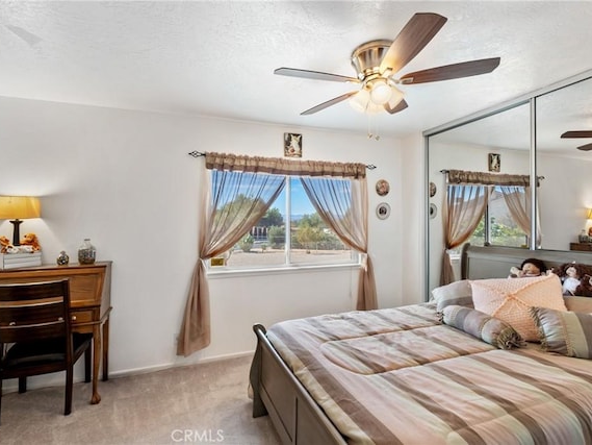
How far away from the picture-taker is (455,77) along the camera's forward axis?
170cm

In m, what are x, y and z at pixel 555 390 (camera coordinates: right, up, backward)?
(1.19, -0.77, -1.41)

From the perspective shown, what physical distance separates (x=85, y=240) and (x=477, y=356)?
315 cm

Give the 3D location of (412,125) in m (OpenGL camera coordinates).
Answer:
(1.34, 1.12, -3.45)

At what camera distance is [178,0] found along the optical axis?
1.43 meters

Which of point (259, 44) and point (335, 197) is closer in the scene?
point (259, 44)

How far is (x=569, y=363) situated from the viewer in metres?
1.67

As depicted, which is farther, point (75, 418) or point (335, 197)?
point (335, 197)

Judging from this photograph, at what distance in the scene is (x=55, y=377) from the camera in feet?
8.35

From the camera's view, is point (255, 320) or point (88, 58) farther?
point (255, 320)

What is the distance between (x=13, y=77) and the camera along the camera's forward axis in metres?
2.15

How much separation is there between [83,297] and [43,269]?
0.38m

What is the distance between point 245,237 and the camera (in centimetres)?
332

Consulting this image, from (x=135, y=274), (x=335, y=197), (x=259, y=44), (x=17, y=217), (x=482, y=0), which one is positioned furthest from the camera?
(x=335, y=197)

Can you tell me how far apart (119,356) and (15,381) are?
794mm

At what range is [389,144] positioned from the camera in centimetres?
393

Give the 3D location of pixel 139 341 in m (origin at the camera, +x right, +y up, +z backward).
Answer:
(-1.54, -1.17, -2.83)

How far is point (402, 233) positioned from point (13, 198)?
4.10 meters

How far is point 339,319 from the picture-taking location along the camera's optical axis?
7.67 feet

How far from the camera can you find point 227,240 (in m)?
3.14

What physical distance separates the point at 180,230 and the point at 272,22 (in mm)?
2115

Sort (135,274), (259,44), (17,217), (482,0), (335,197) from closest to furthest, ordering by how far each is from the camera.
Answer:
1. (482,0)
2. (259,44)
3. (17,217)
4. (135,274)
5. (335,197)

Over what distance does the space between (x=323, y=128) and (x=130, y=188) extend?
221cm
